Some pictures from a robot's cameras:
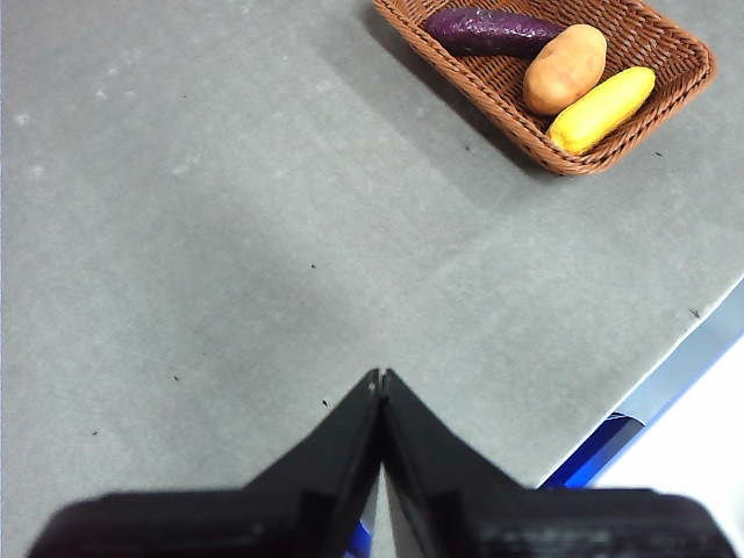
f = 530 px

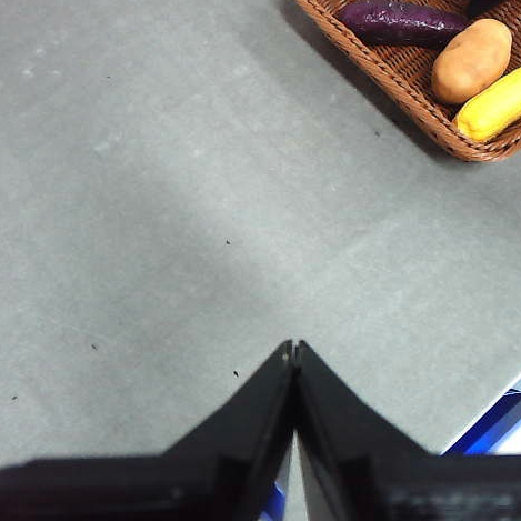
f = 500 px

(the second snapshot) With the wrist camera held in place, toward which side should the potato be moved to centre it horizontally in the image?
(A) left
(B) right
(A)
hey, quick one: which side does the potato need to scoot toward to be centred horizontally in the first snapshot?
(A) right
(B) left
(B)
